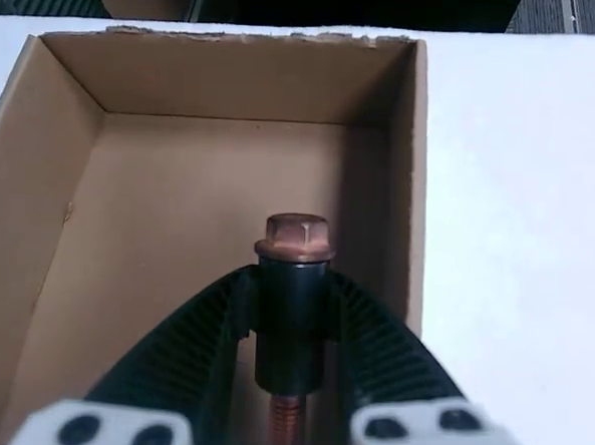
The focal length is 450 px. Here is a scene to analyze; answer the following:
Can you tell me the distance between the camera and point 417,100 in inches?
6.39

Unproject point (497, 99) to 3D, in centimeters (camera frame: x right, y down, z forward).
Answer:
(9.4, -5.8, 21.2)

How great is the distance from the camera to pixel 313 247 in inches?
4.66

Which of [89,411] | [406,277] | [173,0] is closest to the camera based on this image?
[89,411]

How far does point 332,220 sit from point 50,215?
0.412 ft

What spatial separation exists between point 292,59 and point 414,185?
0.241 feet

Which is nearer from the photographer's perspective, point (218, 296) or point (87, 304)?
point (218, 296)

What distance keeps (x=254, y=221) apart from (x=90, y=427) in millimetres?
131

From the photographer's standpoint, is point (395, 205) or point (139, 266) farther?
point (139, 266)

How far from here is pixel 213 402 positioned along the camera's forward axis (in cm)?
8.7

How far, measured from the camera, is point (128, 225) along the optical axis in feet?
0.682

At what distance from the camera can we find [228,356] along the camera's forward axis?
103mm

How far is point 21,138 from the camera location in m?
0.188

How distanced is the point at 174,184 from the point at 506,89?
0.164 m

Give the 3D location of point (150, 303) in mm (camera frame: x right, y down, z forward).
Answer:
(-62, 34, 191)

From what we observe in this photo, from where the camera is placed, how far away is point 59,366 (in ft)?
0.606

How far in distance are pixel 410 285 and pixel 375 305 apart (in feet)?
0.088

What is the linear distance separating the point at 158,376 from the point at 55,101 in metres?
0.161

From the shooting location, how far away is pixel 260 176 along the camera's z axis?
0.209 meters

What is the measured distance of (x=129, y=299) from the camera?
19.3 cm

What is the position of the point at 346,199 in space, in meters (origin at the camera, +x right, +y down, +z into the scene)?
(0.022, -0.010, 0.199)

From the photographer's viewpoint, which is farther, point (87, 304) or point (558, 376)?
point (87, 304)

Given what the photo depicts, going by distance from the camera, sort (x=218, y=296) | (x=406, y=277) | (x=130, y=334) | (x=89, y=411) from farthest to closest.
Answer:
1. (x=130, y=334)
2. (x=406, y=277)
3. (x=218, y=296)
4. (x=89, y=411)
